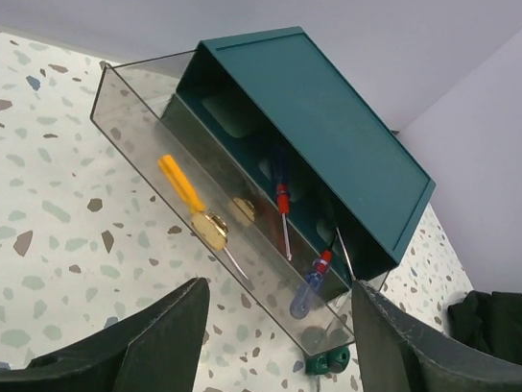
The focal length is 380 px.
The scene depth at the red-handled screwdriver at column 283, row 200 is 444 millimetres.
The axial distance from the jaws to the yellow-handled screwdriver at column 181, row 183 is 181 millimetres.
